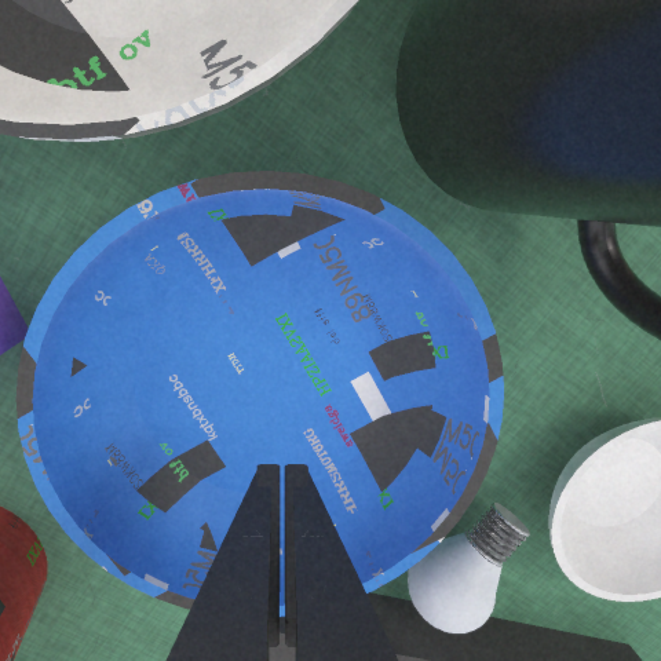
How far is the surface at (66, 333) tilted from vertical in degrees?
about 19°
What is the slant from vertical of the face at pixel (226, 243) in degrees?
about 57°
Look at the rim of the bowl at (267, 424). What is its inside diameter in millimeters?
about 137 mm
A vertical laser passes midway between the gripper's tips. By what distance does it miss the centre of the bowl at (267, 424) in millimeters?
about 6 mm
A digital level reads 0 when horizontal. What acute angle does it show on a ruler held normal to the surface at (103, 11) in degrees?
about 90°
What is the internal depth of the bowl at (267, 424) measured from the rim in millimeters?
about 34 mm
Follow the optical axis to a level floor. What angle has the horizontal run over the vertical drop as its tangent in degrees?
about 18°
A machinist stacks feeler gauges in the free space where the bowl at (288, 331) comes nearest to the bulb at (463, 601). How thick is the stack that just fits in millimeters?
about 25 mm
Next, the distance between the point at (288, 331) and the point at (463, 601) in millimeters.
about 118 mm
